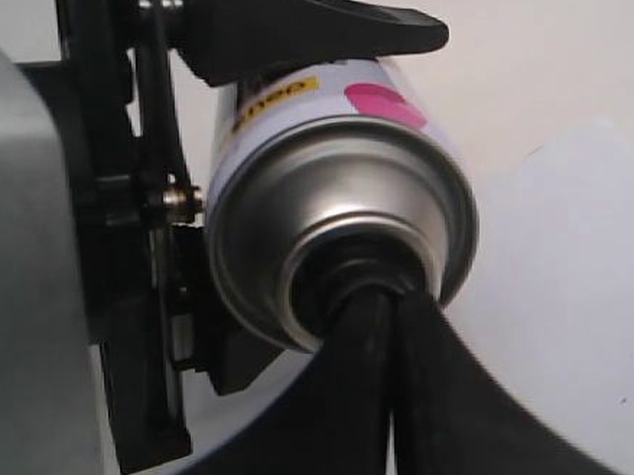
1. Does aligning the hand with the spray can involve moving right?
nope
2. what depth is the spray can at
Answer in meters. Roughly is fine. Number only.
0.14
3. Up or down in my own frame, to aim at the spray can?
up
